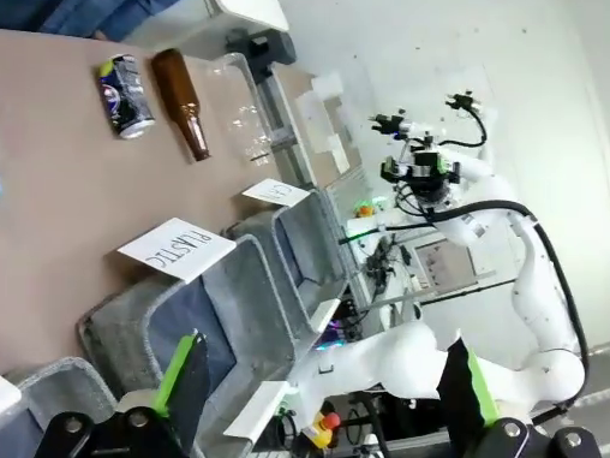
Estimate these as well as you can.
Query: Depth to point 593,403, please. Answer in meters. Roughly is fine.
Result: It's roughly 2.75 m from the lens.
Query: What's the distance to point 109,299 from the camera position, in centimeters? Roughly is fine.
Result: It's about 47 cm away.
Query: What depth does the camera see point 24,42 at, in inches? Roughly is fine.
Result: That's 17 in.
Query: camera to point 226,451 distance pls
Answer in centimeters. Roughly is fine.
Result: Close to 47 cm.
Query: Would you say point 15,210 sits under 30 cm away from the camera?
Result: no
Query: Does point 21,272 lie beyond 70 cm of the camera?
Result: no
